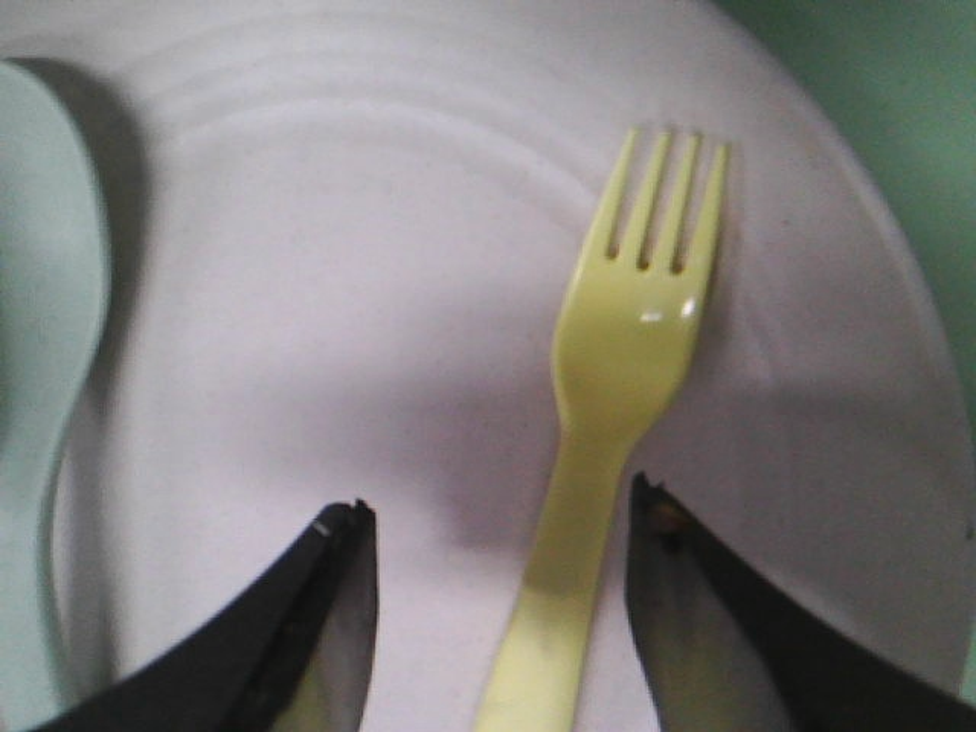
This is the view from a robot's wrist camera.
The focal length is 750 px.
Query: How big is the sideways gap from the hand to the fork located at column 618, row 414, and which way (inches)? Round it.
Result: 1 inch right.
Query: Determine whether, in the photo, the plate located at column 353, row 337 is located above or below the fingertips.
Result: The plate located at column 353, row 337 appears above the fingertips in the photo.
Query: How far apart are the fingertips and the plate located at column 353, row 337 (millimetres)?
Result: Around 62 millimetres to the plate located at column 353, row 337.
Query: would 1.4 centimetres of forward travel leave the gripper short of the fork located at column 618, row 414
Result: Yes
